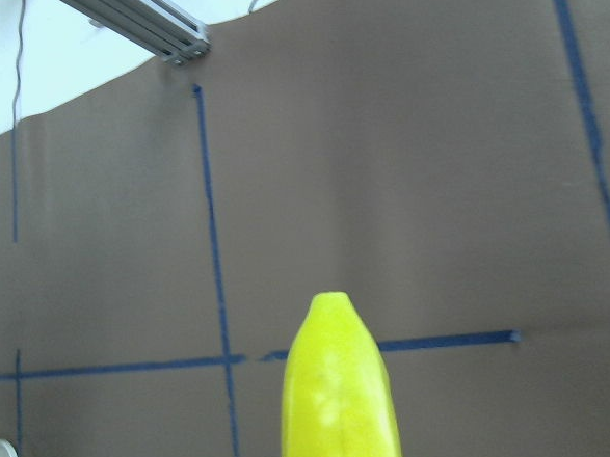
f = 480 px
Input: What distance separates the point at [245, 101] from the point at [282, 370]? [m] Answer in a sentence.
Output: In the real scene, the point at [245, 101] and the point at [282, 370] are separated by 0.311 m, point to point.
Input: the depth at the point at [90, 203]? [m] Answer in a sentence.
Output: Along the camera's viewing axis, the point at [90, 203] is 0.684 m out.
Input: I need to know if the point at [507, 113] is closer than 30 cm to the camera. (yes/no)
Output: no
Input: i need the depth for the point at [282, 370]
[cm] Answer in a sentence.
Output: Along the camera's viewing axis, the point at [282, 370] is 50.8 cm out.
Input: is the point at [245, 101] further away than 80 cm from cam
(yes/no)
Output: no
